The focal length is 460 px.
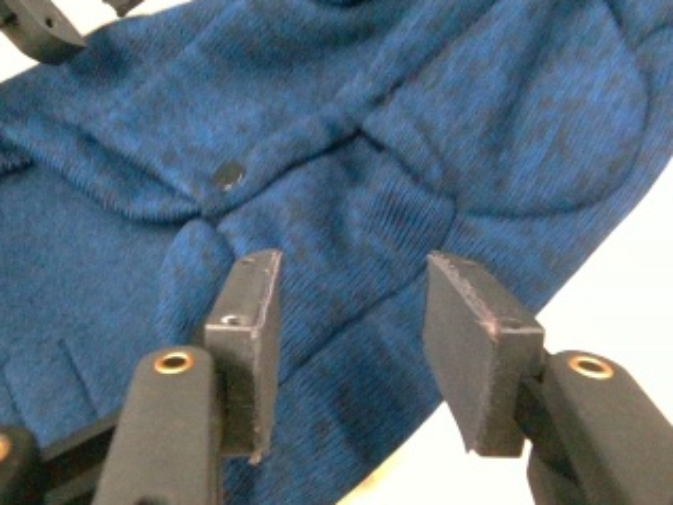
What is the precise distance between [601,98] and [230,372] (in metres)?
0.125

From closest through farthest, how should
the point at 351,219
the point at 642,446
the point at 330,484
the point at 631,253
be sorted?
the point at 642,446 < the point at 330,484 < the point at 351,219 < the point at 631,253

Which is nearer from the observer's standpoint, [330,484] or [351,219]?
[330,484]

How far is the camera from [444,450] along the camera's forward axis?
13.4 centimetres

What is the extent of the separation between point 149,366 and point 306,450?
52 millimetres

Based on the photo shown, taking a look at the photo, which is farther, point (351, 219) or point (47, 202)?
point (47, 202)

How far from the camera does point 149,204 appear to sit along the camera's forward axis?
15.4 cm

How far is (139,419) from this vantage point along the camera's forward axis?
55mm

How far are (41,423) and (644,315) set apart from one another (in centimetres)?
17.8

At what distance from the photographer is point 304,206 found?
13.8cm

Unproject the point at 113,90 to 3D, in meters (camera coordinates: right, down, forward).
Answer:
(-0.085, -0.062, 0.170)

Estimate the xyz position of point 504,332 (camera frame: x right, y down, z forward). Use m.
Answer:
(0.025, 0.012, 0.069)

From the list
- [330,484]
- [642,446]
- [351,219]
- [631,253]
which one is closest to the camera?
[642,446]

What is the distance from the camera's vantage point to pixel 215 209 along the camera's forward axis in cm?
14.4

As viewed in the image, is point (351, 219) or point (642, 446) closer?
point (642, 446)

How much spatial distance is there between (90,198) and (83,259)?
24 mm

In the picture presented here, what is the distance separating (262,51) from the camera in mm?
165

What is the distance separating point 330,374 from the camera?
113mm

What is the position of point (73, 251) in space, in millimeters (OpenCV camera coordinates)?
(-93, 0, 157)

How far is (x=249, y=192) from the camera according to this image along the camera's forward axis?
0.147m

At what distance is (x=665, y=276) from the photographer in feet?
0.512

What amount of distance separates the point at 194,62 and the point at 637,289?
169mm

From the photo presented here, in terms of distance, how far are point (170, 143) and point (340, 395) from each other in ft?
0.348
